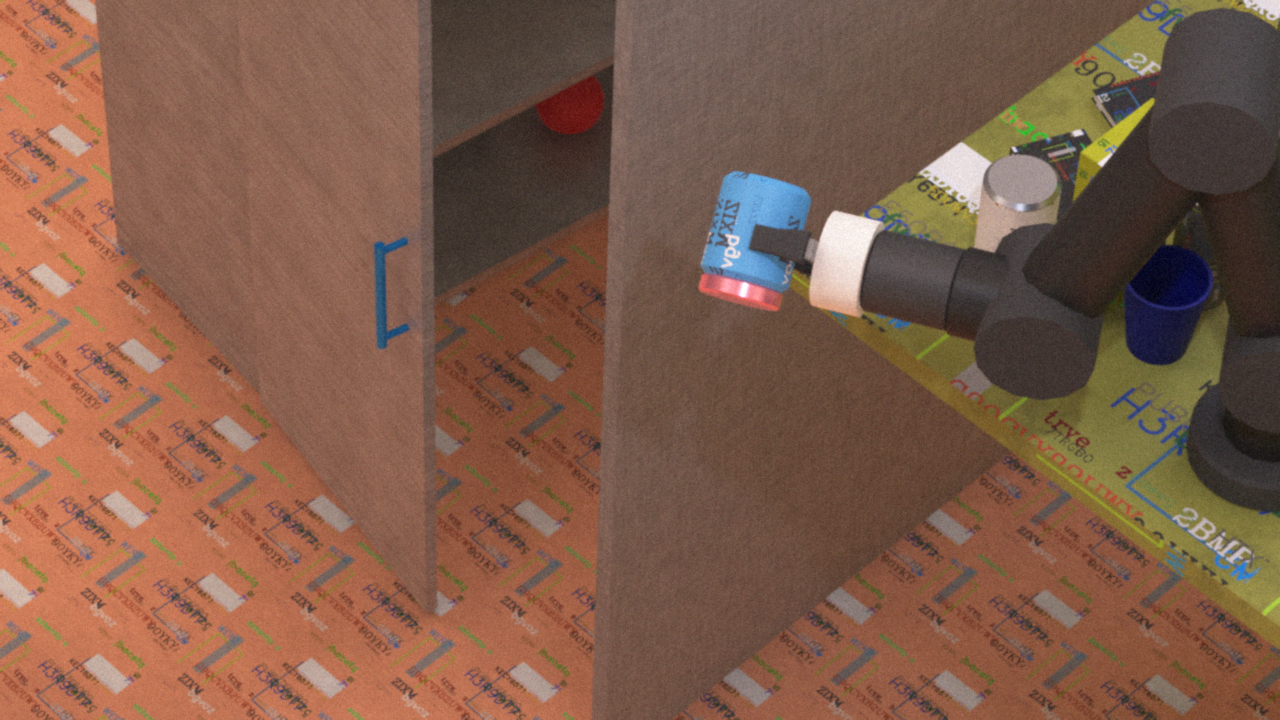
The estimated depth of the jar at (x=734, y=236) from the camera is eleven feet.
Weighing the spot at pixel (x=935, y=142) against the spot at pixel (x=1257, y=325) for camera distance, the nearer is the spot at pixel (x=1257, y=325).
Measured from the camera, the spot at pixel (x=367, y=594) is fifteen feet away.
The z-distance from the camera to the cup at (x=1166, y=304) is twelve feet.
The spot at pixel (x=431, y=323) appears at a camera distance of fourteen feet.
The camera sees the spot at pixel (x=242, y=13) at a depth of fourteen feet.
In this image, the depth of the spot at pixel (x=1009, y=358) is roughly eleven feet.
The spot at pixel (x=290, y=573) appears at a camera distance of fifteen feet.
